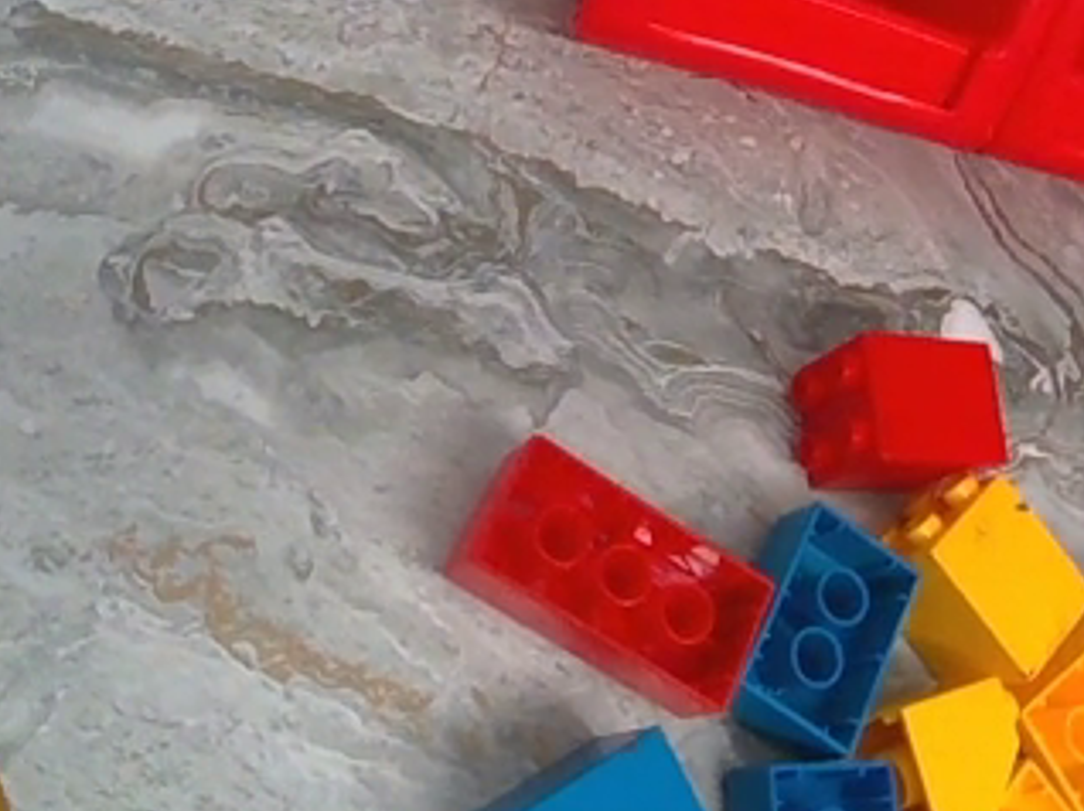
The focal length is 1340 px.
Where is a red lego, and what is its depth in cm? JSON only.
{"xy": [564, 546], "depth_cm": 28.3}
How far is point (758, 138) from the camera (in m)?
0.37
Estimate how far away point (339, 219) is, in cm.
30.5
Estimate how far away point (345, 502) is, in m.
0.28
